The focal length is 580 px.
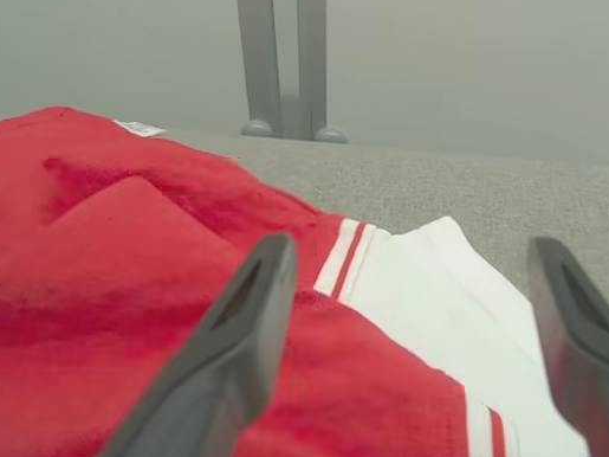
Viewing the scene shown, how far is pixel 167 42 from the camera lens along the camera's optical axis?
0.664 metres

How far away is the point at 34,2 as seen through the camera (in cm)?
66.0

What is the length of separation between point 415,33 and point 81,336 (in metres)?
0.492

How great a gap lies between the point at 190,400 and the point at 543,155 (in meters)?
0.655

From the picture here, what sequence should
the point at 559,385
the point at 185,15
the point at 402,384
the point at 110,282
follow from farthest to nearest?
the point at 185,15 → the point at 110,282 → the point at 402,384 → the point at 559,385

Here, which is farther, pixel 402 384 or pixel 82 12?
pixel 82 12

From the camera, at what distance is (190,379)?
8.2 cm

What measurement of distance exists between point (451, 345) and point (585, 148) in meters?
0.512

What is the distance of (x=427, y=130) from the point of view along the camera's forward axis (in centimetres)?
66.6

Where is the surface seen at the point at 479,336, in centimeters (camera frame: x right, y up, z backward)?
(7.1, -4.5, -23.2)

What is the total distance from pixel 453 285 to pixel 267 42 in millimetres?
461

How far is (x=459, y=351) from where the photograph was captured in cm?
22.7

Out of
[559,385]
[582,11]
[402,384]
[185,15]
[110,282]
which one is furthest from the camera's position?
[185,15]

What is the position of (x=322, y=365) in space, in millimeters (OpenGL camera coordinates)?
(6, -44, -191)

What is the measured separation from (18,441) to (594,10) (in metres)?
0.599

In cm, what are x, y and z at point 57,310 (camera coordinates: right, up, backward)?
(-8.9, -3.0, -22.6)

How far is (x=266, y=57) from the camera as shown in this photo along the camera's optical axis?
65.4 centimetres

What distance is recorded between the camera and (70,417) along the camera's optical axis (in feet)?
0.654

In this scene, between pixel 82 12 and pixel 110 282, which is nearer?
pixel 110 282

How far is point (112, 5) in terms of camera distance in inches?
25.51

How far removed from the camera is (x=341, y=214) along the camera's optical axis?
31.6cm

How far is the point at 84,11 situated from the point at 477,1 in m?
0.423

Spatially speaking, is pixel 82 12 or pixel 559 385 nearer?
pixel 559 385
